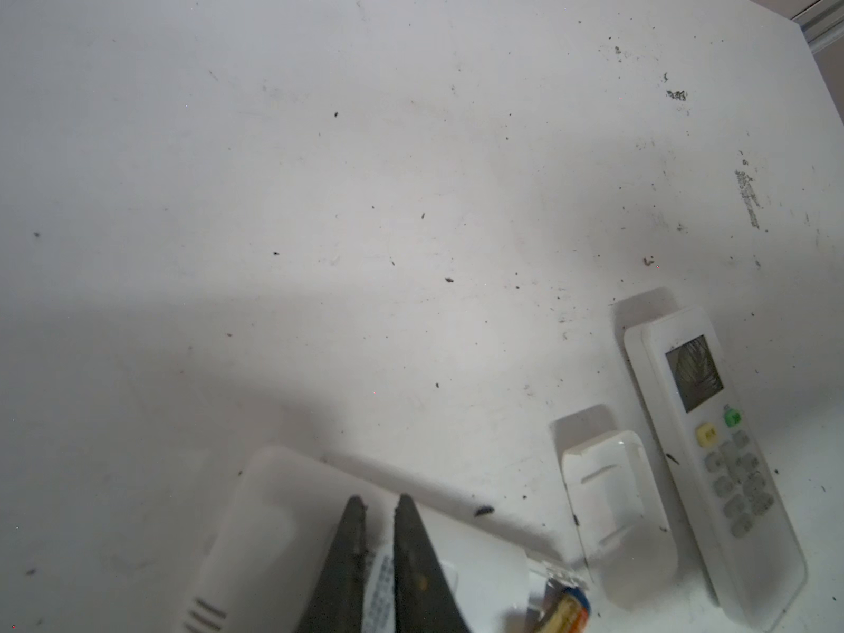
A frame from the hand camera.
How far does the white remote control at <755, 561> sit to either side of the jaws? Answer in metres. right: 0.166
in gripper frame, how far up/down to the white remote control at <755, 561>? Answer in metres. down: 0.075
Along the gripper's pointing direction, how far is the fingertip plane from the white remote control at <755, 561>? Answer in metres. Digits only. 0.030
